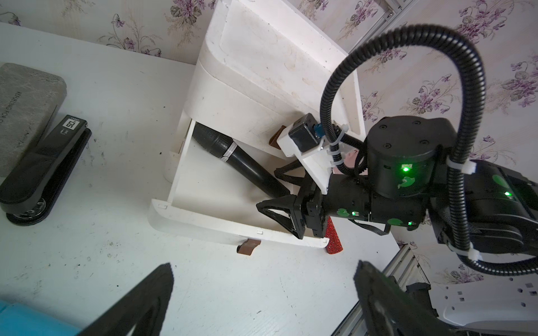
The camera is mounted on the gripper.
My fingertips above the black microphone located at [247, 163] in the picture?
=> No.
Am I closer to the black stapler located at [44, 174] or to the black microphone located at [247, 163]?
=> The black microphone.
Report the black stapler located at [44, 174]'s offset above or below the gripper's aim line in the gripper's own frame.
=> Down: 2.6 cm.
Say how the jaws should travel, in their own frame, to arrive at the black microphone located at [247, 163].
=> Left: 3.1 cm, down: 5.3 cm, forward: 22.3 cm.
